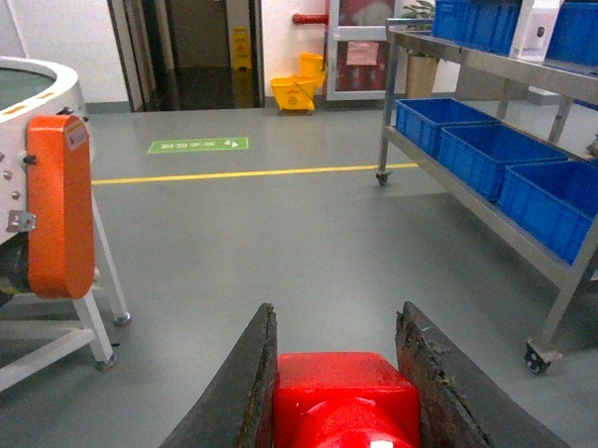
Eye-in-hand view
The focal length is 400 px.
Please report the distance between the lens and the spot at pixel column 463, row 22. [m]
1.77

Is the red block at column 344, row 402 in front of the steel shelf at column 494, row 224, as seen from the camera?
Yep

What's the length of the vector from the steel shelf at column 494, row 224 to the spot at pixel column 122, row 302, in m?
1.38

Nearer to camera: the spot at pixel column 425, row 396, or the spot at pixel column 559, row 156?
spot at pixel column 425, row 396

